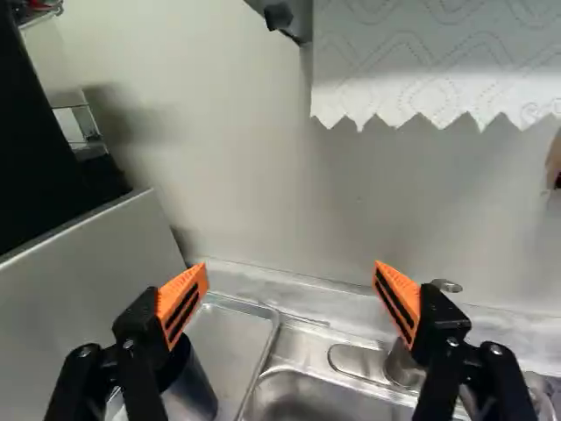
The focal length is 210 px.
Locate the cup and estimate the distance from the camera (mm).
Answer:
(191, 386), 280 mm

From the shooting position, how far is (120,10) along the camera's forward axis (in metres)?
0.328

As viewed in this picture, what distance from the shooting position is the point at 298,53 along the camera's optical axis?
0.950ft

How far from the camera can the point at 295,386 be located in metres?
0.401

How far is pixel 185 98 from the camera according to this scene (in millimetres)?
369

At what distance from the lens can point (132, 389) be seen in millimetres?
84

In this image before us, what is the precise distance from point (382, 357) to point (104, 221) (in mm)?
548

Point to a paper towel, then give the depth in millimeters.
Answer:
(438, 53), 116 millimeters

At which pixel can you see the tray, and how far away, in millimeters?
(230, 337), 475 millimeters

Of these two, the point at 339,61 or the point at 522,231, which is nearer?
the point at 339,61

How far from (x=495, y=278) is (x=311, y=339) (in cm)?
36.6

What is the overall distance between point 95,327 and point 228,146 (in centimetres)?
36.9

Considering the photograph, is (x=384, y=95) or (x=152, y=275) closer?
(x=384, y=95)

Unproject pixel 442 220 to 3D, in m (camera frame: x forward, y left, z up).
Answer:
(0.339, -0.251, -0.003)

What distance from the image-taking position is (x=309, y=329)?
0.478 meters

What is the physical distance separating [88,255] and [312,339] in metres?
0.436

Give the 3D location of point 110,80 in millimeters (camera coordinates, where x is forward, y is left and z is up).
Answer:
(393, 341, 266)

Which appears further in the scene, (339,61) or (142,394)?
(339,61)

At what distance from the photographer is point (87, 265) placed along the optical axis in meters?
0.308

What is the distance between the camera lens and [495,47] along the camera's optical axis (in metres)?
0.108
